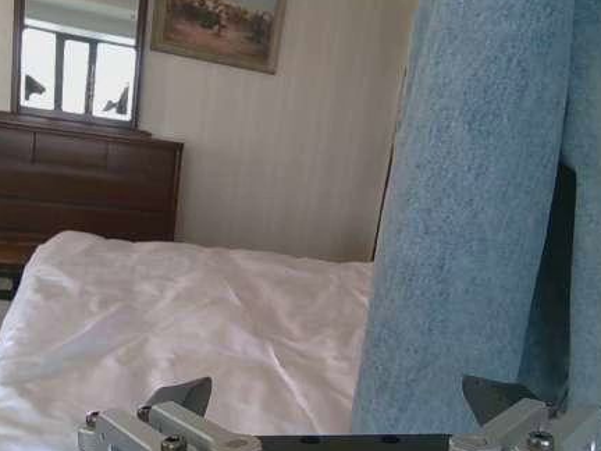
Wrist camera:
Depth of the rumpled white sheet at [170, 326] from the viewer? Answer: 1.05 metres
Is the framed painting at [223, 9] further away from the camera than the dark wooden dresser at [57, 185]? Answer: yes
How much is the distance from the framed painting at [223, 9] to the dark wooden dresser at [57, 185]? Answer: 1.47 metres
In this image, is the point at [134, 42] over 5 metres away from the camera? Answer: no
